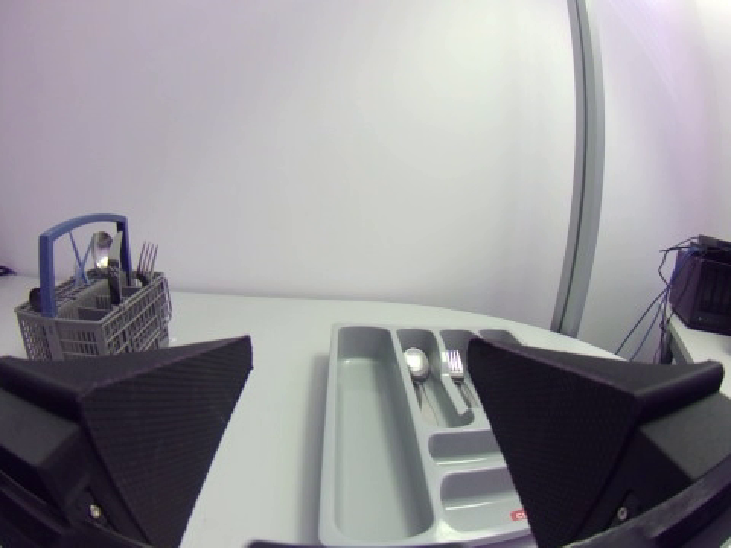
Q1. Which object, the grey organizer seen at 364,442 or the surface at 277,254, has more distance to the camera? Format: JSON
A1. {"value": "surface at 277,254"}

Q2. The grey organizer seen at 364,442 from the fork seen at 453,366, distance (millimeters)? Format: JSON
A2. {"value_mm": 205}

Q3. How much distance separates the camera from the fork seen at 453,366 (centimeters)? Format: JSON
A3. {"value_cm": 48.9}

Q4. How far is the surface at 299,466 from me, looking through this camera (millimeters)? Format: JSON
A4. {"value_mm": 293}

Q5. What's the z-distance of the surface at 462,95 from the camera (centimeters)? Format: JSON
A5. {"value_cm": 75.5}

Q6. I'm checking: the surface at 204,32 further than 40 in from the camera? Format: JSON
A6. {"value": false}

